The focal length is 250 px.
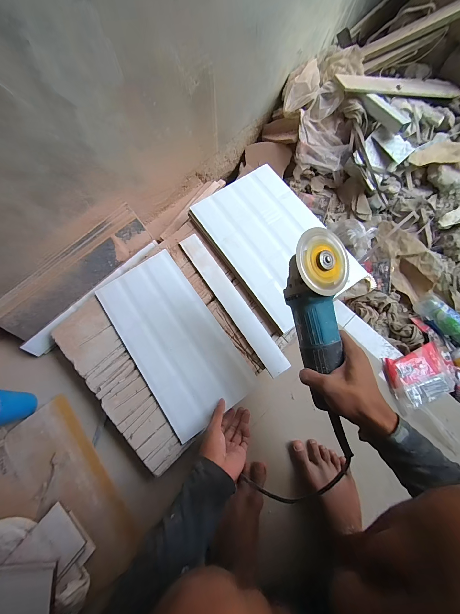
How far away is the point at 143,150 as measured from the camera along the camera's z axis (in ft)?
1.825

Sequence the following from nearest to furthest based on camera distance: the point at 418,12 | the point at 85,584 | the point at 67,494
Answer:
the point at 85,584
the point at 67,494
the point at 418,12

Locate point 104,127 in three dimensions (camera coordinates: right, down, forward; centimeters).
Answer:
(-23.5, -33.5, 46.2)

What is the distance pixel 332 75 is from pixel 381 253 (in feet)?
1.639

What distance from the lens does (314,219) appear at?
0.607 meters

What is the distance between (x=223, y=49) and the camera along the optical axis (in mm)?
517

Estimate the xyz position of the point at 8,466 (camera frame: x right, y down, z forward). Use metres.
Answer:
(-0.487, 0.352, 0.544)

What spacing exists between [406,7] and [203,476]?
47.15 inches

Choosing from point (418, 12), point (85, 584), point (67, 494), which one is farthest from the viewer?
point (418, 12)

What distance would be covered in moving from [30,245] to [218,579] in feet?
2.068

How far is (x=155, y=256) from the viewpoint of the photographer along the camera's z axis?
60.5 centimetres

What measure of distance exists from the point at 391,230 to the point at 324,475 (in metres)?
0.640

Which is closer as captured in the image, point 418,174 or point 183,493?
point 183,493

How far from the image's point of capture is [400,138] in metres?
0.658

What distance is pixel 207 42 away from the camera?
486mm

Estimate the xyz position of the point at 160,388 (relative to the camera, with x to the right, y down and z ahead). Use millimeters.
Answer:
(-147, 170, 520)

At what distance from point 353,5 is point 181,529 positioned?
1233 mm

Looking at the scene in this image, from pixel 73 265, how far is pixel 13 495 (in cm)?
51.1

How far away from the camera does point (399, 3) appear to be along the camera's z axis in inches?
28.79

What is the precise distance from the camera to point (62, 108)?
1.304 feet

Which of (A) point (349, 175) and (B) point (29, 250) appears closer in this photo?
(B) point (29, 250)

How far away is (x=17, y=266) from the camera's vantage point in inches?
21.08

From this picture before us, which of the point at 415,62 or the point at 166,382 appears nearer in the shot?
the point at 166,382
